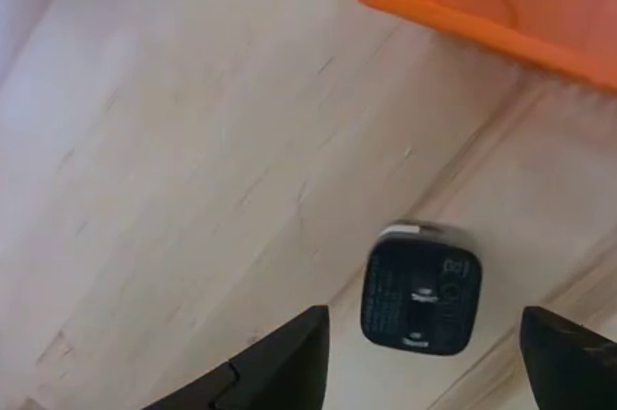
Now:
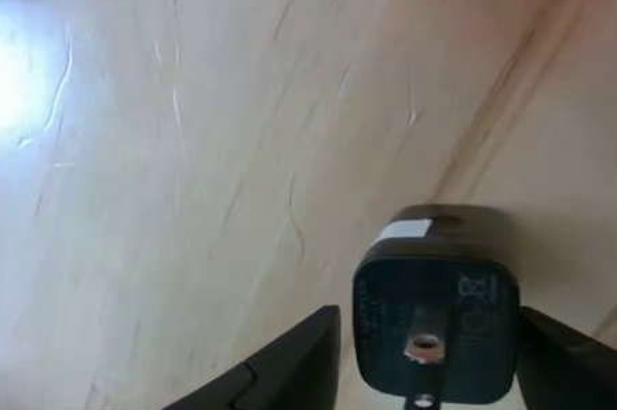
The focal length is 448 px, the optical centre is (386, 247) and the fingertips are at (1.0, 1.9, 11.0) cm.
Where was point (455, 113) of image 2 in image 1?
[437, 153]
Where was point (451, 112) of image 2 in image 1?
[434, 153]
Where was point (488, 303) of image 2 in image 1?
[461, 278]
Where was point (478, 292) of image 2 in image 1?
[456, 270]
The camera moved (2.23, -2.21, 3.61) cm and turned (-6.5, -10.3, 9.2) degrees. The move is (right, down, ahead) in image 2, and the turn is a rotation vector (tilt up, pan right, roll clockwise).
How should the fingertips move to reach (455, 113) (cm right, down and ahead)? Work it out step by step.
In image 1: (437, 153)
Lens distortion: small
With the camera's turn undone = (437, 153) rotated by (6.5, 10.3, -9.2) degrees = (503, 80)
Parallax in x = 503 - 455 = 48 px
Pixels from centre = 503 - 386 = 117 px
Depth = (focal length * move right - pixels from centre * move ahead) / parallax = (448 * 2.23 - 117 * 3.61) / 48 = (999.04 - 422.37) / 48 = 576.67 / 48 = 12.0 cm
Right of the camera = (x - centre x) * depth / focal length = (455 - 386) * 12.0 / 448 = 1.8 cm
Down from the camera = (y - centre y) * depth / focal length = (113 - 247) * 12.0 / 448 = -3.6 cm
Offset = (right, down, depth) - fingertips = (1.8, -3.6, 12.0) - (1.0, 1.9, 11.0) = (0.8, -5.5, 1.0) cm
Between the fingers? no
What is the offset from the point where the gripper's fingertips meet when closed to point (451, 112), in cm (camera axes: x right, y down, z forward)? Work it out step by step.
In image 1: (434, 153)
Lens distortion: small
With the camera's turn undone = (434, 153) rotated by (6.5, 10.3, -9.2) degrees = (499, 81)
Parallax in x = 499 - 451 = 48 px
Pixels from centre = 499 - 386 = 113 px
Depth = (focal length * move right - pixels from centre * move ahead) / parallax = (448 * 2.23 - 113 * 3.61) / 48 = (999.04 - 407.93) / 48 = 591.11 / 48 = 12.3 cm
Right of the camera = (x - centre x) * depth / focal length = (451 - 386) * 12.3 / 448 = 1.8 cm
Down from the camera = (y - centre y) * depth / focal length = (112 - 247) * 12.3 / 448 = -3.7 cm
Offset = (right, down, depth) - fingertips = (1.8, -3.7, 12.3) - (1.0, 1.9, 11.0) = (0.8, -5.6, 1.3) cm
Between the fingers? no
